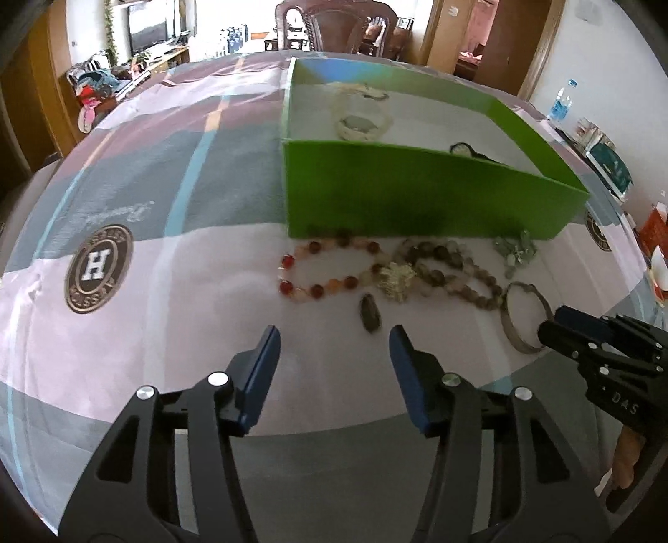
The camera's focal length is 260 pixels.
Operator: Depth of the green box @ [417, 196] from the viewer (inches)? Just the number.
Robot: 5.6
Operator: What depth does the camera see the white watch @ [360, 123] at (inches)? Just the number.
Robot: 8.7
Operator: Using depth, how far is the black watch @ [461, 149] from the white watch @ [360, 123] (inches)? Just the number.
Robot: 4.1
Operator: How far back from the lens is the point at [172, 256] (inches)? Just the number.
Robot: 5.9
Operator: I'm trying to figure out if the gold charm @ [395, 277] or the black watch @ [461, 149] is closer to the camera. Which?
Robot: gold charm
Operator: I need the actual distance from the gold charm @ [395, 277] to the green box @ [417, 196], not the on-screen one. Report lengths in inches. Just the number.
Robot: 2.0
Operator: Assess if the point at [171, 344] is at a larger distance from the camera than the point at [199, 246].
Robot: no
